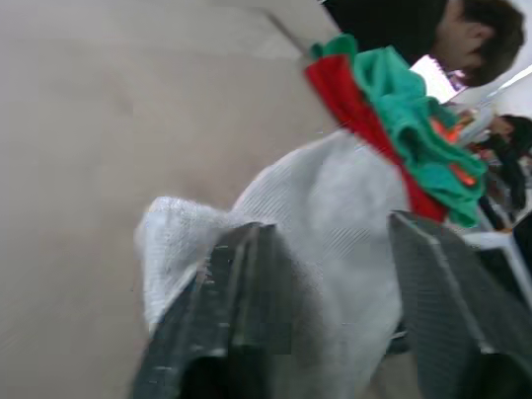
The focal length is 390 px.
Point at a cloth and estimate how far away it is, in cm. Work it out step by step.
Pixel: (393, 88)
Edge pixels: (344, 35), (477, 200)
Span in pixels = sqrt((477 - 344)^2 + (200 - 35)^2) = 212 px
Physical span ≈ 23.9 cm
Depth = focal length * physical span / span in pixels = 390 * 23.9 / 212 = 44.0 cm
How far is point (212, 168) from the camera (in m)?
0.16
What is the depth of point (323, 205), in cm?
13.6
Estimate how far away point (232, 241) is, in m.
0.08
